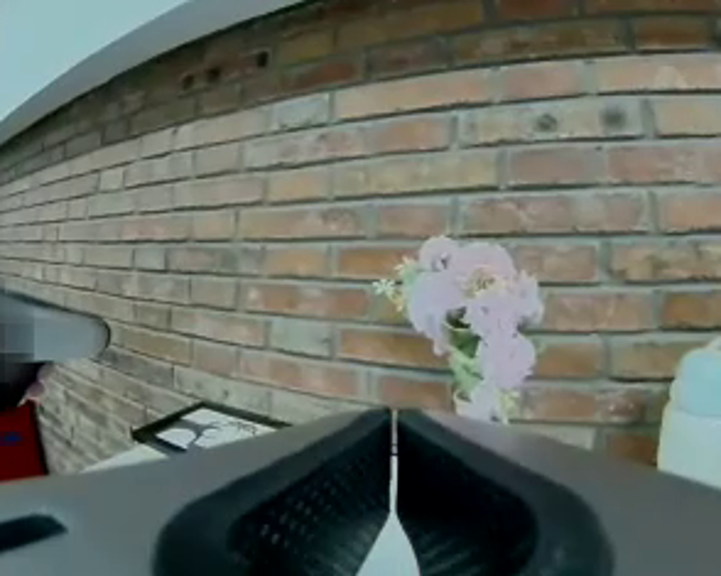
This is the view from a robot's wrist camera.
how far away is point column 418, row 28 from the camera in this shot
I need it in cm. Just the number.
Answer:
43.7
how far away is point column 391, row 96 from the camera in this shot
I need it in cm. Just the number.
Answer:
46.7
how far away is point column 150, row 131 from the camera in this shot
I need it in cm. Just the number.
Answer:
69.4
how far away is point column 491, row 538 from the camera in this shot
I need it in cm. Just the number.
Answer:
7.3
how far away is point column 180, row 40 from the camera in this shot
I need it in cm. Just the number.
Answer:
56.4
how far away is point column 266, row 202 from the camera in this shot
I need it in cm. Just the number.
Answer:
57.3
